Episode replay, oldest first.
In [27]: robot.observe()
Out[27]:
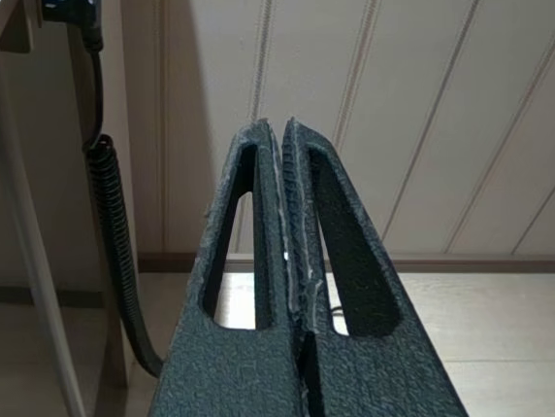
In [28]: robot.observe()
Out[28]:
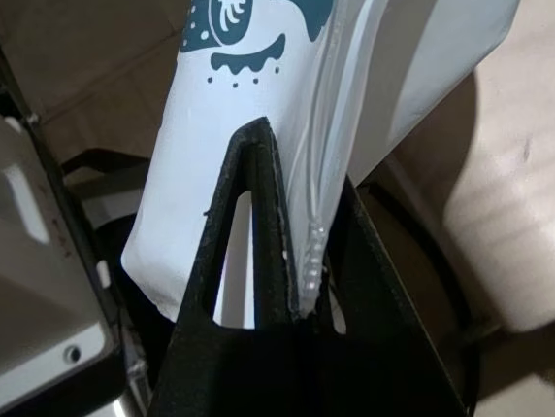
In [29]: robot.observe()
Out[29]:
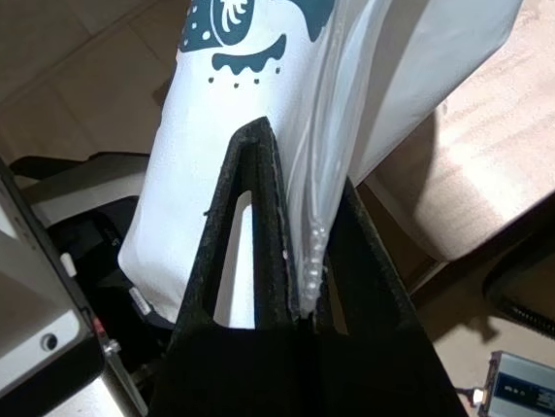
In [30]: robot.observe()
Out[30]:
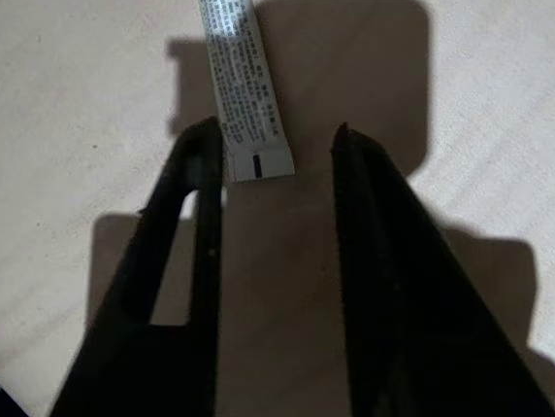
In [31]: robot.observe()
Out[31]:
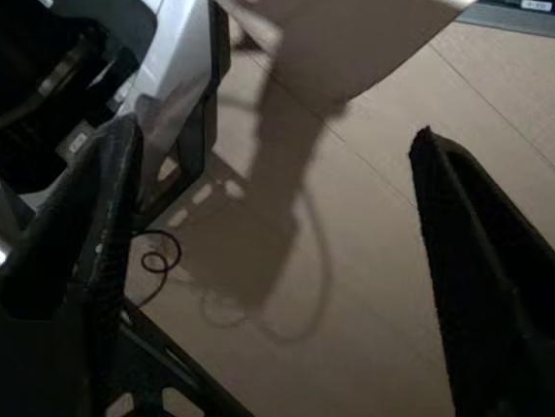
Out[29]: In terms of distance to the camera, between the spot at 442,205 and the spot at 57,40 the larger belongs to the spot at 57,40.
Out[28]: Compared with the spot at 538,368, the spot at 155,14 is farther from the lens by 29.2 cm.
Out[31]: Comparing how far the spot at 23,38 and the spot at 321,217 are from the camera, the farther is the spot at 321,217.
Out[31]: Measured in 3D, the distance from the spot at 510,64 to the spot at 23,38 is 65.1 cm.
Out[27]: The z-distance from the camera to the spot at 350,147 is 82.3 cm.
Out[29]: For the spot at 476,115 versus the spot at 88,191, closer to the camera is the spot at 476,115.
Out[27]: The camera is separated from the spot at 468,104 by 77.7 cm.
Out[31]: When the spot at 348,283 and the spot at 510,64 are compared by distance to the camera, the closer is the spot at 510,64.
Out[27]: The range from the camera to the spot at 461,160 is 85.5 cm.
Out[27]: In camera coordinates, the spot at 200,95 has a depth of 75.2 cm.
